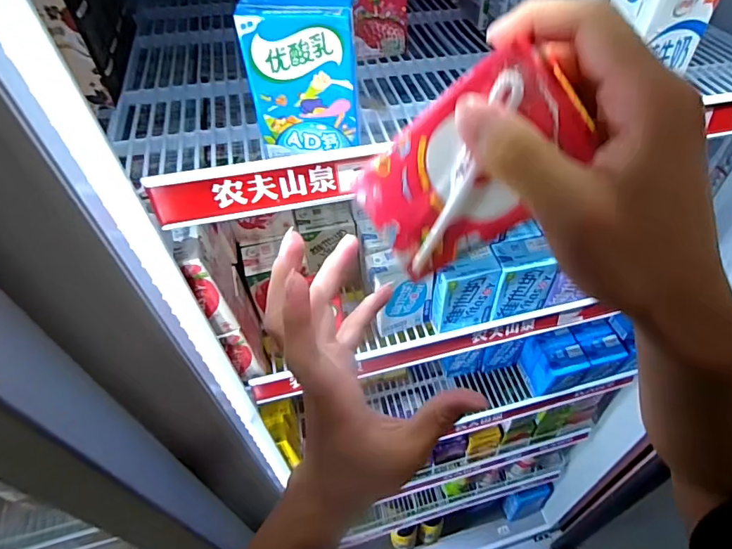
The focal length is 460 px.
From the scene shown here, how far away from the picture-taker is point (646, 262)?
0.539 ft

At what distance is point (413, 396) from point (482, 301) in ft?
1.039

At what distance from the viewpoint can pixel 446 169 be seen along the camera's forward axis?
8.14 inches

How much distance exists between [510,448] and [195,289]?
2.403ft

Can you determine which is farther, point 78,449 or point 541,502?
point 541,502

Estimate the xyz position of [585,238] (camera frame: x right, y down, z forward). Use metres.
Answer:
(0.081, -0.013, 0.162)

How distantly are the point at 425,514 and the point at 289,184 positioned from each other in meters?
0.999

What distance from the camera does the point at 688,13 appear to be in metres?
0.302

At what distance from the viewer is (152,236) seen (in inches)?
12.33

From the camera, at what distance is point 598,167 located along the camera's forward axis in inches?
6.41

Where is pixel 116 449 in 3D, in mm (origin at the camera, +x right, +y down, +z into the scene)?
(-158, 112, 320)

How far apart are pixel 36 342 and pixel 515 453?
0.854m

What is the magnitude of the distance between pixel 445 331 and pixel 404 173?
35.1 cm

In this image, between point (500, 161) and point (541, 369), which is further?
point (541, 369)

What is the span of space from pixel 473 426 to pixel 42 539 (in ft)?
1.983

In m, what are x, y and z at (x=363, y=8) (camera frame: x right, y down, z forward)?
(0.000, -0.243, 0.424)

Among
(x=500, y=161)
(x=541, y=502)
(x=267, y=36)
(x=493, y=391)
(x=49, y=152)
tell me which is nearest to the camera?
(x=500, y=161)

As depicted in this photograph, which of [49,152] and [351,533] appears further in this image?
[351,533]

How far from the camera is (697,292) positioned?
0.170 meters

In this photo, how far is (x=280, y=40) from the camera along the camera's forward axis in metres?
0.274

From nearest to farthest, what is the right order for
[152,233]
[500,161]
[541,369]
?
[500,161]
[152,233]
[541,369]

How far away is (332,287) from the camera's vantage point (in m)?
0.298

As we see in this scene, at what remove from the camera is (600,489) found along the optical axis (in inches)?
40.07
